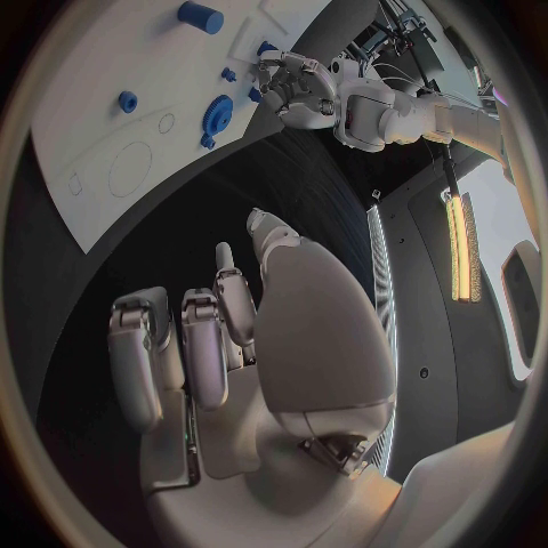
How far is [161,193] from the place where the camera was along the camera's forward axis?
23.9cm

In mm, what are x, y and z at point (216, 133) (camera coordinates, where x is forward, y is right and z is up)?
(214, -91, 194)

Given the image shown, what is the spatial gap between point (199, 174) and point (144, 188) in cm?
18.3

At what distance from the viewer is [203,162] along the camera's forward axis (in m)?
0.313

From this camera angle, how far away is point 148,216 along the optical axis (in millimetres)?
232

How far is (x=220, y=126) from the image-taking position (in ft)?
0.667

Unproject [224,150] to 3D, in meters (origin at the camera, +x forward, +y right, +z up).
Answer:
(0.354, -0.121, 0.268)

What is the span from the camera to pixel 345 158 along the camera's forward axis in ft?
6.923

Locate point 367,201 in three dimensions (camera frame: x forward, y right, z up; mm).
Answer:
(2349, 1766, 1054)

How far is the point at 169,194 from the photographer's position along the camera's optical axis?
267 mm

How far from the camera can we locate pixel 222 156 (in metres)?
0.368

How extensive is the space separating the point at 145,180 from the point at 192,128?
0.093m

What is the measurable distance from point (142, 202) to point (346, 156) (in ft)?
9.274

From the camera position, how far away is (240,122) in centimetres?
28.3

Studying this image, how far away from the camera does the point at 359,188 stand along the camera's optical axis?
2286 mm
